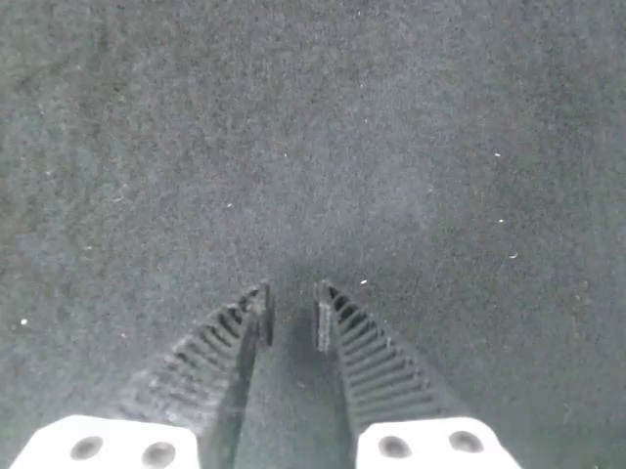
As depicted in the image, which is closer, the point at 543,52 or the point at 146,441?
the point at 146,441

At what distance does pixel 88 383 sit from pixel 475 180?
0.136 metres

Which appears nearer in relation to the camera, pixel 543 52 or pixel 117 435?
pixel 117 435

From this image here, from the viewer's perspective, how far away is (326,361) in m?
0.137

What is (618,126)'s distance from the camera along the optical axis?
14.8 cm

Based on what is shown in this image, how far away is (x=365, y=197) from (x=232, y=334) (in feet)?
0.211

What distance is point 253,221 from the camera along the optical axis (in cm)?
14.0

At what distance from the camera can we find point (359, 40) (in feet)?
0.481

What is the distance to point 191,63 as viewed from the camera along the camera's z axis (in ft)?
0.470

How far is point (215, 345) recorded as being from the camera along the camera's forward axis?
96 millimetres

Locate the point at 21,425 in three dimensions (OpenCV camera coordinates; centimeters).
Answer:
(-8.6, 5.9, 13.2)

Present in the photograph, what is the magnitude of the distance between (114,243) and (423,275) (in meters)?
0.097

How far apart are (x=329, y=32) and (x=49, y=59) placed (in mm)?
90

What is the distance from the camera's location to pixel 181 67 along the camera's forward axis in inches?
5.63

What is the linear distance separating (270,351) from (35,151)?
0.096 m

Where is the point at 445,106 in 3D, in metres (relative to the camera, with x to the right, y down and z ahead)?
(0.045, -0.041, 0.146)

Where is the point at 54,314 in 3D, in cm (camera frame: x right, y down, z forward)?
(-7.7, 2.6, 13.5)

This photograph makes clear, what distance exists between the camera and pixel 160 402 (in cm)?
7.9

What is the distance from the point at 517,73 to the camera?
0.148 meters

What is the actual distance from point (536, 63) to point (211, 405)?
5.71 inches
